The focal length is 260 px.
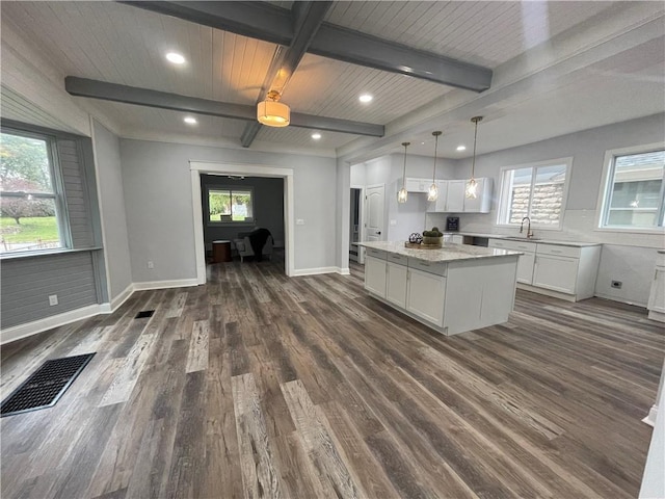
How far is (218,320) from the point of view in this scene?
11.1 feet

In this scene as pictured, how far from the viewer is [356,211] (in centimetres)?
816

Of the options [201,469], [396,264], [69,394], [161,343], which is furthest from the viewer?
[396,264]

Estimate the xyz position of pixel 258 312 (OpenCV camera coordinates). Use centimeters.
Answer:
(-103, 87, 368)

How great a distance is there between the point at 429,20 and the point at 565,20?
94 cm

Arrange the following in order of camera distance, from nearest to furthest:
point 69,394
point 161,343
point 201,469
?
point 201,469 < point 69,394 < point 161,343

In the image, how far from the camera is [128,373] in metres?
2.28

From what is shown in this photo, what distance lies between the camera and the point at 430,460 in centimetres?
152

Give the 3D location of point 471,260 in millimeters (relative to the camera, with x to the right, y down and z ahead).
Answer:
(1567, 123, 2988)

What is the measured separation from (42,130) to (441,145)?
19.4 feet

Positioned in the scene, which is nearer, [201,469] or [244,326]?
[201,469]

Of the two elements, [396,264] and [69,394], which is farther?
[396,264]

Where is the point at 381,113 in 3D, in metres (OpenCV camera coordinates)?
(0.70, -1.92, 3.74)

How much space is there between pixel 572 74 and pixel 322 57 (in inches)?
78.5

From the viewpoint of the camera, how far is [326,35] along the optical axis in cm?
200

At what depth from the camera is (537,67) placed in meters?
2.23

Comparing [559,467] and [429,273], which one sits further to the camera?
[429,273]

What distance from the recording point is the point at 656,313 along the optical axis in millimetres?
3477

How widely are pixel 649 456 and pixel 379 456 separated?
1.18 metres

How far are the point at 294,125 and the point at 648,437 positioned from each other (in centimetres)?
440

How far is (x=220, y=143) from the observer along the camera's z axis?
488 centimetres

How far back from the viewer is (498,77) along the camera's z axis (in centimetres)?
255

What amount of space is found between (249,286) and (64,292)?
2.44 meters
